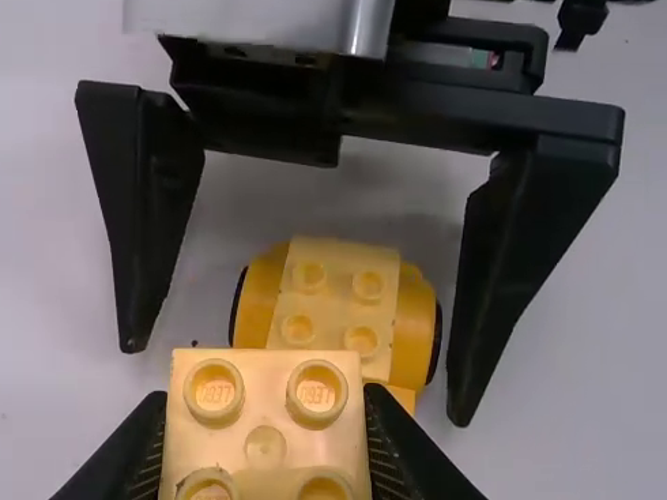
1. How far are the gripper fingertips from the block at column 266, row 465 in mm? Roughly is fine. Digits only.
15
